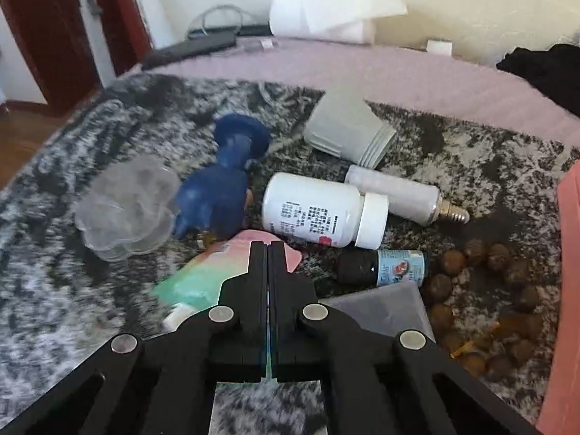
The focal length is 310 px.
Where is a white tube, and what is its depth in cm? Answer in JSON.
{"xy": [401, 198], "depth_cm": 19.5}
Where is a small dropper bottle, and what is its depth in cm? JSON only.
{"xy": [380, 266], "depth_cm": 17.3}
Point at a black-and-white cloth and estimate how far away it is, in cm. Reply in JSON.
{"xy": [34, 299], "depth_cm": 19.6}
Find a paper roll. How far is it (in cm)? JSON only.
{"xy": [324, 20], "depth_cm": 38.8}
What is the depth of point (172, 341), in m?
0.066
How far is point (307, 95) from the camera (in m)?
0.318
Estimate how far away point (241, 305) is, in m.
0.084
